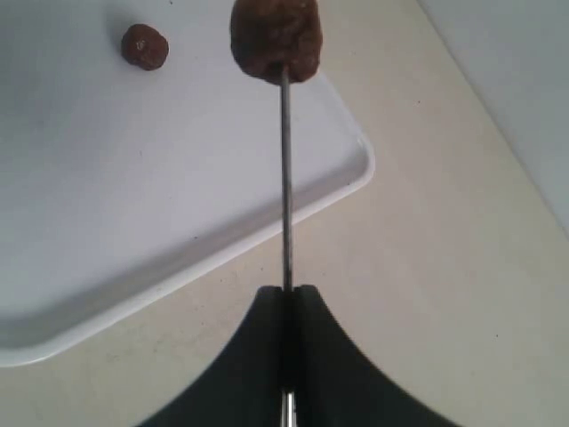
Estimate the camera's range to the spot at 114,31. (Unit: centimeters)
Depth: 25.7 centimeters.
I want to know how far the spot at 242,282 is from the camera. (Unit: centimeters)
23.1 centimeters from the camera.
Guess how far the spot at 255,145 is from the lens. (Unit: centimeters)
Roughly 27.3 centimeters from the viewpoint.
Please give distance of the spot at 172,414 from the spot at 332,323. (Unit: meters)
Roughly 0.041 meters.
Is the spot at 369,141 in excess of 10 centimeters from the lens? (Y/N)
Y
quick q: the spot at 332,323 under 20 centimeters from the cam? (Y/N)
Y
